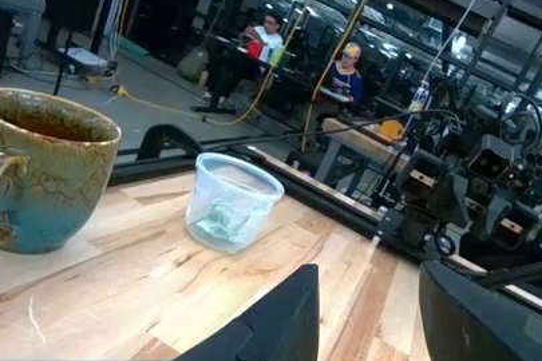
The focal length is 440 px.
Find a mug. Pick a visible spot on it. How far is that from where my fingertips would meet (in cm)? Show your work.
Where the fingertips would meet: pixel (375, 282), depth ~ 11.0 cm
Mug: pixel (42, 142), depth ~ 30.1 cm
Forward = object depth - fingertip depth = 30.1 - 11.0 = 19.1 cm
Right of the fingertips ~ -21.5 cm
Down from the fingertips ~ -6.4 cm
Straight-line distance = sqrt(forward**2 + right**2 + down**2) = sqrt(19.1**2 + (-21.5)**2 + (-6.4)**2) = 29.5 cm
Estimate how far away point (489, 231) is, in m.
0.560
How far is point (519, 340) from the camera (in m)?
0.066
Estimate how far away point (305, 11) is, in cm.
439.6
